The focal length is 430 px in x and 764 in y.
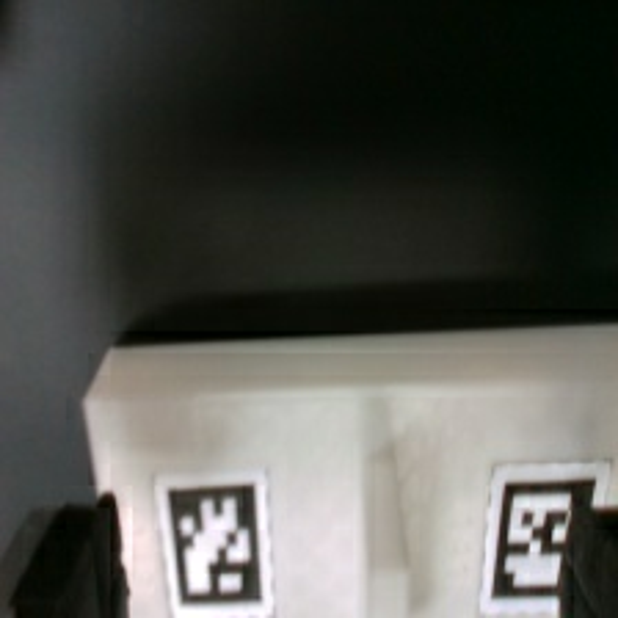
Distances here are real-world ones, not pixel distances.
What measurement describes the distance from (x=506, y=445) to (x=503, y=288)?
0.020 meters

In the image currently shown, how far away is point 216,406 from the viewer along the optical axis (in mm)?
90

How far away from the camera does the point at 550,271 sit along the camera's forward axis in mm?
97

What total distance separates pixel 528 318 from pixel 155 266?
0.278 ft

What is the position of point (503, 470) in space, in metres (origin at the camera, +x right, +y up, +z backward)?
(0.040, -0.020, -0.092)

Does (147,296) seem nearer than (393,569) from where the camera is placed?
No

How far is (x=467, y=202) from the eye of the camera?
3.68 inches

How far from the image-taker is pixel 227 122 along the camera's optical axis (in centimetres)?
9.0

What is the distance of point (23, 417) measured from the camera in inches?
4.26

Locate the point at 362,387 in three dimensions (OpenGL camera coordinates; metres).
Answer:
(0.010, -0.010, -0.089)

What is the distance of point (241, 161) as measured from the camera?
0.092 metres

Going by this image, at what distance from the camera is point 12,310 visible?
101 millimetres

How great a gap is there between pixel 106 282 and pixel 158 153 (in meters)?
0.022

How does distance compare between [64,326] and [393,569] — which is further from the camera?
[64,326]

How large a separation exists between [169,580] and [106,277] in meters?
0.042

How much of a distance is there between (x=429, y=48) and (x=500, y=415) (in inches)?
1.74

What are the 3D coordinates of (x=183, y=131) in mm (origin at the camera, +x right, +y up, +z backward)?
(-27, 20, -91)

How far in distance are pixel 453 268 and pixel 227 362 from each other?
0.169 ft

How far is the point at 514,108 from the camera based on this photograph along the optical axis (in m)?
0.089

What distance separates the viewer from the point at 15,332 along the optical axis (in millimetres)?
103
